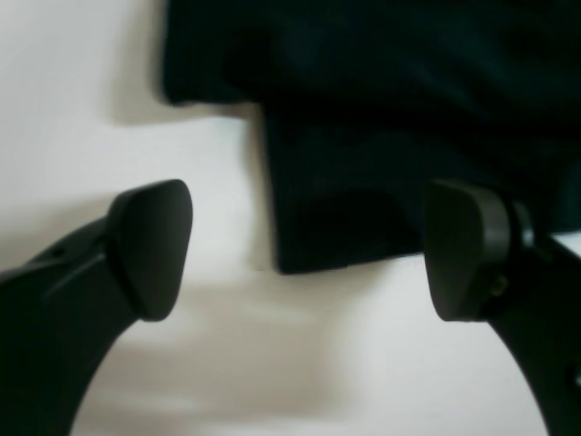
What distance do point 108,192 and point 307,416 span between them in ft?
0.423

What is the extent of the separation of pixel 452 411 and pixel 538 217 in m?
0.080

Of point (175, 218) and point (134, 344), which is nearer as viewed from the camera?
point (175, 218)

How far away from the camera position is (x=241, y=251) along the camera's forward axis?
14.0 centimetres

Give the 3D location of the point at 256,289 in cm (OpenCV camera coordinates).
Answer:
(-1.4, 3.0, 13.8)

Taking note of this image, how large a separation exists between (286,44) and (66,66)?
0.107 metres

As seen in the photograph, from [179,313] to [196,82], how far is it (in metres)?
0.097

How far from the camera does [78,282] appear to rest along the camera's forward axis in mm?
66

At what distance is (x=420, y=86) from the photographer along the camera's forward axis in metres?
0.118

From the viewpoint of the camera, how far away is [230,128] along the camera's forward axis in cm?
14.2

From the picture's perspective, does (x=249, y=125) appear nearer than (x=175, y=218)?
No

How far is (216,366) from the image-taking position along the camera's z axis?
5.56 inches

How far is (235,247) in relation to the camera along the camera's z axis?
14.0 centimetres

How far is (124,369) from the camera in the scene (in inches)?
5.92

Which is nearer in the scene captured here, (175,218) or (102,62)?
(175,218)

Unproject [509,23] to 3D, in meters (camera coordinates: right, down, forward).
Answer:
(0.084, -0.074, 0.119)

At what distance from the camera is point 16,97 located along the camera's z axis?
166 millimetres

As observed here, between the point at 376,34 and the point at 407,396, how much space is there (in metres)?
0.141

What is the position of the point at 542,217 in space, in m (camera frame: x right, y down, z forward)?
(0.095, 0.000, 0.116)

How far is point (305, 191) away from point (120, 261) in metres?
0.075

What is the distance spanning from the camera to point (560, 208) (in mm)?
114
